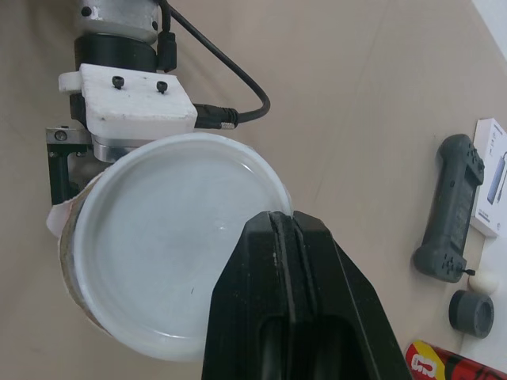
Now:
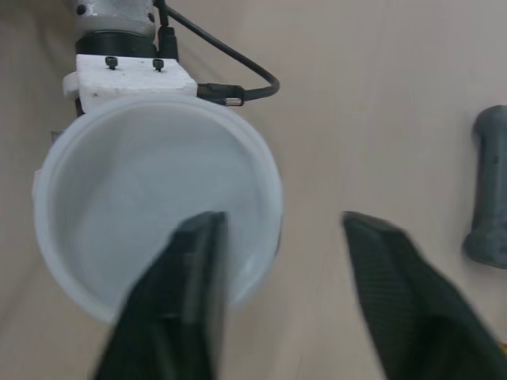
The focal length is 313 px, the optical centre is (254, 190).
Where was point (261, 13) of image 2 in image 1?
[259, 19]
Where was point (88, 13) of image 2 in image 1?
[93, 17]
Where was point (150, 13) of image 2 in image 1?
[154, 22]
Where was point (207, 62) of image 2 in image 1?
[201, 65]
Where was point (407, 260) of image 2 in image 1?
on the gripper
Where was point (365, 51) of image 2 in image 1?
[352, 68]
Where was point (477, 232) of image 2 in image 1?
[426, 247]
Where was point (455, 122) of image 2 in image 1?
[424, 144]
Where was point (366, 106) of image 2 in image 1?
[346, 122]
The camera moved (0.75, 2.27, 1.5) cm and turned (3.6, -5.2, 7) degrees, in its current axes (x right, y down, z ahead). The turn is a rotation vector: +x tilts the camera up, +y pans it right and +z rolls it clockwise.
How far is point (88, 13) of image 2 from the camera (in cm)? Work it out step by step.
In image 1: (93, 17)
Lens distortion: small
Without the rotation = (93, 17) rotated by (-3.6, 5.2, -7) degrees = (114, 66)
Parallax in y = 66 − 13 = 53 px
Pixels from centre = 66 − 190 = -124 px
Depth = (focal length × move down − pixels from centre × move ahead) / parallax = (313 × 2.27 − (-124) × 1.5) / 53 = (710.51 − (-186)) / 53 = 896.51 / 53 = 16.9 cm
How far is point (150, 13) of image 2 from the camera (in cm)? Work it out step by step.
In image 1: (154, 22)
Lens distortion: small
Without the rotation = (154, 22) rotated by (-3.6, 5.2, -7) degrees = (170, 61)
Parallax in y = 61 − 13 = 48 px
Pixels from centre = 61 − 190 = -129 px
Depth = (focal length × move down − pixels from centre × move ahead) / parallax = (313 × 2.27 − (-129) × 1.5) / 48 = (710.51 − (-193.5)) / 48 = 904.01 / 48 = 18.8 cm
